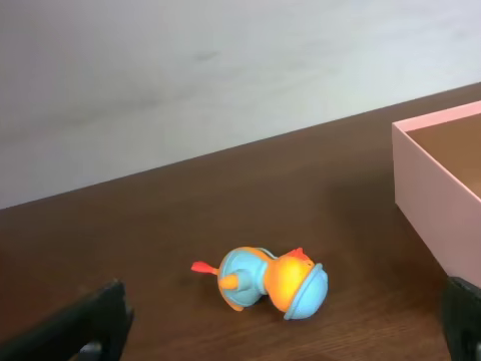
**Question:** Does the end effector have to travel left to line up with the blue-orange duck toy located at (257, 274)?
[A] No [B] Yes
**Answer:** [B] Yes

**Question:** How much reach is still needed along the approach axis to get level with the blue-orange duck toy located at (257, 274)?
[A] 10 centimetres [B] 14 centimetres
**Answer:** [B] 14 centimetres

